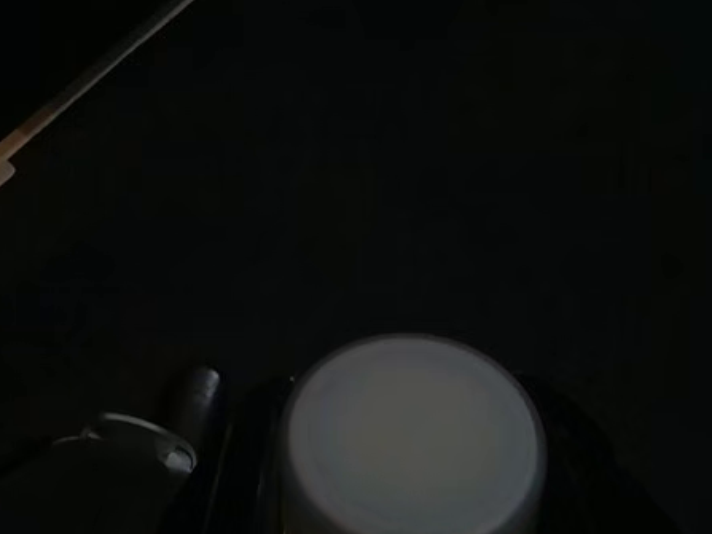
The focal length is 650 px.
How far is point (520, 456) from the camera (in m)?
0.077
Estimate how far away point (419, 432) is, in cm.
8.0
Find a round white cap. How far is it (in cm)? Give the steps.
Location: (413, 445)
Endpoints: (282, 481), (543, 481)
Size in pixels = 543 - 282 = 261 px
Physical size: about 3.1 cm
Depth = focal length * physical size / size in pixels = 650 * 3.1 / 261 = 7.7 cm
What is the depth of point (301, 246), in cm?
57.0
